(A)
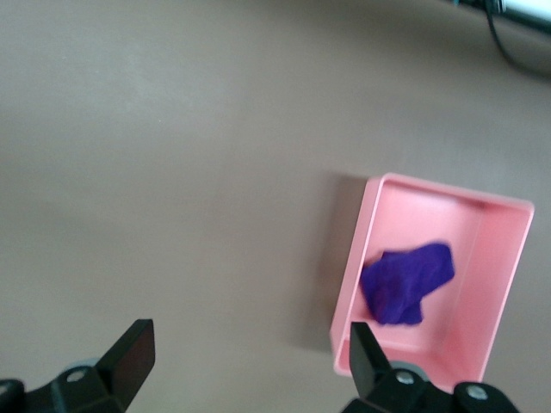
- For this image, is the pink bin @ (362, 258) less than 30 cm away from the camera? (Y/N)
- N
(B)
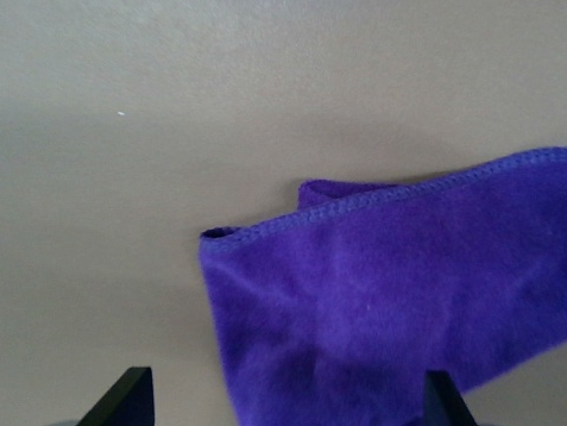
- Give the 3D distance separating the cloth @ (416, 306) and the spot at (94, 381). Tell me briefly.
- About 17 cm apart.
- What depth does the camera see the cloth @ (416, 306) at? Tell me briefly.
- The cloth @ (416, 306) sits about 18 cm away.
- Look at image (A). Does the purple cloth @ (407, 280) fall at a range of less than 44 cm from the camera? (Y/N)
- N
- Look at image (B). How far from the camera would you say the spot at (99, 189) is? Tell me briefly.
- I'd say 22 cm.
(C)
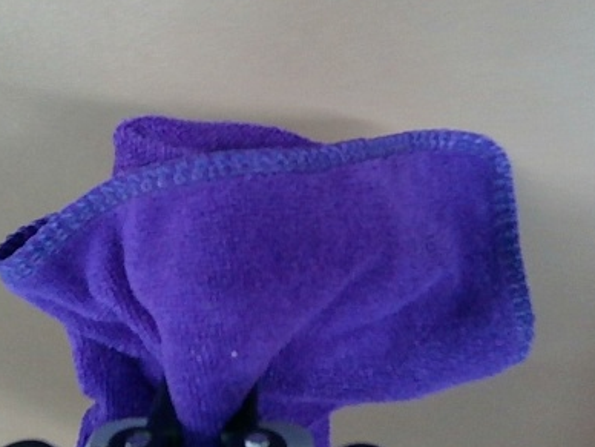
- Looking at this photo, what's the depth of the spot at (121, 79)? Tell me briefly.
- The spot at (121, 79) sits about 21 cm away.
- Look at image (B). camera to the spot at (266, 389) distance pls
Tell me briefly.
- 20 cm, roughly.
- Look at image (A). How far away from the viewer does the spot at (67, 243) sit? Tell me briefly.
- Around 59 cm.
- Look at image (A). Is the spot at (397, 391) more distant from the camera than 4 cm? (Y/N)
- Y
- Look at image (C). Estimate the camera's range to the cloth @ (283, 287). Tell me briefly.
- Somewhere near 13 cm.
